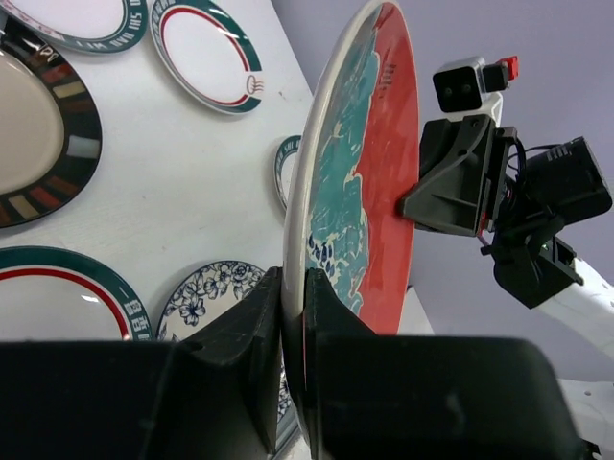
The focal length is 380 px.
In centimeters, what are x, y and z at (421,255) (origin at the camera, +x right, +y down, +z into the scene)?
(24.4, 4.4, 81.8)

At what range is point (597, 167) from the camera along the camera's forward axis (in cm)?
31.7

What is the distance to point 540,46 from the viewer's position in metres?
0.594

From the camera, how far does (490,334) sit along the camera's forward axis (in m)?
0.798

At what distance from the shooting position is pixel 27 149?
0.351 meters

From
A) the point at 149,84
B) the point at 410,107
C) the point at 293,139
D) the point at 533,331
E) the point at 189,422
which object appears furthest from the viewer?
the point at 533,331

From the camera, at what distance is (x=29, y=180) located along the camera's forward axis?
13.34 inches

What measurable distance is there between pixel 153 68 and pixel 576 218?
1.701ft

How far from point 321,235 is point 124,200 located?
31.0 cm

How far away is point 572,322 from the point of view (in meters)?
0.385

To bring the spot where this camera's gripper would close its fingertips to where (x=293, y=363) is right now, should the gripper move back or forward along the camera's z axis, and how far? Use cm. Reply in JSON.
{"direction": "back", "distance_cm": 4.2}

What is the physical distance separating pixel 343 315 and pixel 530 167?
0.332m

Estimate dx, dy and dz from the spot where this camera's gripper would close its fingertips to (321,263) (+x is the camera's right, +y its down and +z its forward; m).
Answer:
(0.012, -0.002, 0.043)

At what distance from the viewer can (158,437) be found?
0.035 metres

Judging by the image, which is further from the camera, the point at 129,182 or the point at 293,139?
the point at 293,139

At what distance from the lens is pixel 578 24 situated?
563mm

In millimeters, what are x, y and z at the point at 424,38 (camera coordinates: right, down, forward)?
(208, -357, 675)

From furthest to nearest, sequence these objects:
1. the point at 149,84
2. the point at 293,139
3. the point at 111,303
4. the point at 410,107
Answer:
the point at 293,139, the point at 149,84, the point at 111,303, the point at 410,107

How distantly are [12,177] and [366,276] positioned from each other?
327 millimetres

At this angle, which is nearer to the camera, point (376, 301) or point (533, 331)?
point (376, 301)

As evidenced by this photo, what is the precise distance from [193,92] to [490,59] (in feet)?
1.628

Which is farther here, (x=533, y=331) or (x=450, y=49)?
(x=533, y=331)

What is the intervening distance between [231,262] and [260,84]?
0.326 meters

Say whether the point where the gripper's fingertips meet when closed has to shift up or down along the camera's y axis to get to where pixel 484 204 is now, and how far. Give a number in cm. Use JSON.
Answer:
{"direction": "up", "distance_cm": 4.1}

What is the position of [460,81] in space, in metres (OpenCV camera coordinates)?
(0.133, -0.135, 0.328)

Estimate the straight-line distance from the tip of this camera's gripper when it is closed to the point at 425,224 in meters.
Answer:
0.163

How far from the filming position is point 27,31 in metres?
0.363
